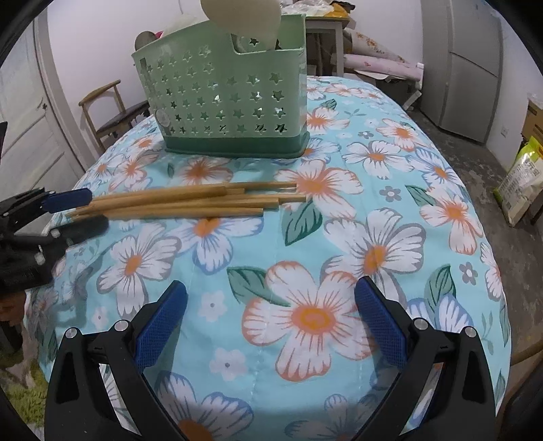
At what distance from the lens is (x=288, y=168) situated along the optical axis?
6.90 inches

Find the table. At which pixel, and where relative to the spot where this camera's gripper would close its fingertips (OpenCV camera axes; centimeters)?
[373,237], offset (6.4, -2.8, -1.1)

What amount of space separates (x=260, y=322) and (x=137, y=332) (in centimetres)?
5.9

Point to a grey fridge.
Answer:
(471, 68)

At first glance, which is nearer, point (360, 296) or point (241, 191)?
point (360, 296)

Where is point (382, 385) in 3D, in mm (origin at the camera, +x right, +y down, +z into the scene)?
(53, 75, 64)

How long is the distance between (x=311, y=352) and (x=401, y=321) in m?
0.043

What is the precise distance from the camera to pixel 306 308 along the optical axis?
9.8 cm

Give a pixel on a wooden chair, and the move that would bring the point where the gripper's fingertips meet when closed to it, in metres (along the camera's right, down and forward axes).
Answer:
[120, 120], offset (-0.930, -0.688, 0.815)

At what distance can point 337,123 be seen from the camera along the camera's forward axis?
8.78 inches

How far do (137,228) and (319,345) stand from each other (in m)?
0.156

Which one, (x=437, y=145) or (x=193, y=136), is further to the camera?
(x=437, y=145)

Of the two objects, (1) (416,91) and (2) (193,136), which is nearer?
(2) (193,136)

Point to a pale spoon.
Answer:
[244,17]

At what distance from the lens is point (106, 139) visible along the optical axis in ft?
3.569

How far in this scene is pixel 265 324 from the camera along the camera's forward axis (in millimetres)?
96

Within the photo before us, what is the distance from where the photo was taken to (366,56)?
118.7 cm

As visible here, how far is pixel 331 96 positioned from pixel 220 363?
33.7 centimetres

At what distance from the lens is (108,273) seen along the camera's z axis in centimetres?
12.3

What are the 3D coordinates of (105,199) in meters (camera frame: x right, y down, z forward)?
(-0.180, -0.027, 0.178)

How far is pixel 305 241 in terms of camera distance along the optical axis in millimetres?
125

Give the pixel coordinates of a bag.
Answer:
(519, 179)
